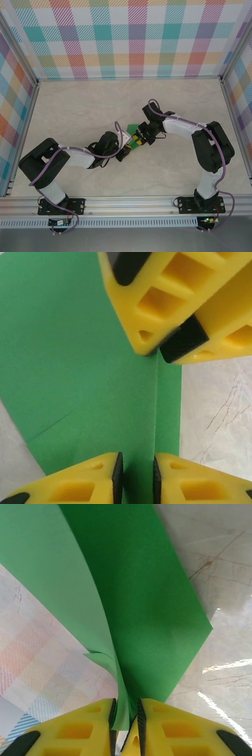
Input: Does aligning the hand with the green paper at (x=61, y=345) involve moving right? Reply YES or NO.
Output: NO
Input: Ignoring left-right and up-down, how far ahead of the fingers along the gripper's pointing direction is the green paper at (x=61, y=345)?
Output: about 6.4 centimeters
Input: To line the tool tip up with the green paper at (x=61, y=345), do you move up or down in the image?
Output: up
